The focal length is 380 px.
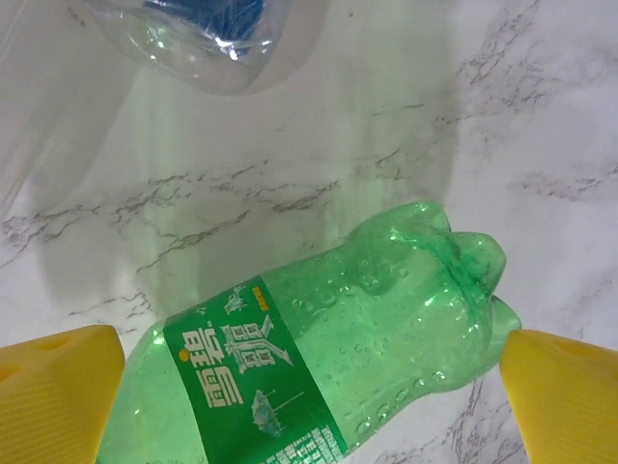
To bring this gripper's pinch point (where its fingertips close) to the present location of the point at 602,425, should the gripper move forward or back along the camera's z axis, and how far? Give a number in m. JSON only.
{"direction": "back", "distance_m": 0.030}

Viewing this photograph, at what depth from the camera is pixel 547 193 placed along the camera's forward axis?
18.3 centimetres

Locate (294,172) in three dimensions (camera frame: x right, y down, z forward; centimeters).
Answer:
(-0.5, -2.4, 15.5)

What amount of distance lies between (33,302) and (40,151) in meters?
0.054

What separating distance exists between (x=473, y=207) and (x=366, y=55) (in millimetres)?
83

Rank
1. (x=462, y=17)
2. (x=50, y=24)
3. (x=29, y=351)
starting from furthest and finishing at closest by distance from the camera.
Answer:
(x=462, y=17), (x=50, y=24), (x=29, y=351)

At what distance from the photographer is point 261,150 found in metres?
0.153

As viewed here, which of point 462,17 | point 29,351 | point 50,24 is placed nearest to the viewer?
point 29,351

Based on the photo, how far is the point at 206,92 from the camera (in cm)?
14.8

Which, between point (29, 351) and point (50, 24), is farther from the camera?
point (50, 24)

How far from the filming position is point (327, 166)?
0.159 meters

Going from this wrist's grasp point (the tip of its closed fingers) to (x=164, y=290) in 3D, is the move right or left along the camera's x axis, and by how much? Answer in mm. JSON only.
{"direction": "left", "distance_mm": 55}

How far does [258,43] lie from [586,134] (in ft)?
0.548

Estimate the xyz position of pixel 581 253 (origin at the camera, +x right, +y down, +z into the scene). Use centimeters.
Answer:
(13.7, 1.2, 18.7)

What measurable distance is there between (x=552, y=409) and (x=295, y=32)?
15.4 cm

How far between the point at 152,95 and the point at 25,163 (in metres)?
0.051

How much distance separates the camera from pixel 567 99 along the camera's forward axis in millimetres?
186

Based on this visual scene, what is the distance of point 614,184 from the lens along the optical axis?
0.192m

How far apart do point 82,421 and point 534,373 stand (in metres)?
0.099

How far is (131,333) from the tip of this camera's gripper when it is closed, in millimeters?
82

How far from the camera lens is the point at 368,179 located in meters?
0.163

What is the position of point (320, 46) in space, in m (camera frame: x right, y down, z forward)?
(0.005, -0.077, 0.159)

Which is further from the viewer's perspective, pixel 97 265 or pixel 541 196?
pixel 541 196

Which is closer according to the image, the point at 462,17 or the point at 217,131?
the point at 217,131

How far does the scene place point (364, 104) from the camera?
0.163 metres

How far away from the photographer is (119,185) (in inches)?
5.54

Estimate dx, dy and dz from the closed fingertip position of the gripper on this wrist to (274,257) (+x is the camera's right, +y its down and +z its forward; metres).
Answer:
(-0.014, -0.019, 0.058)
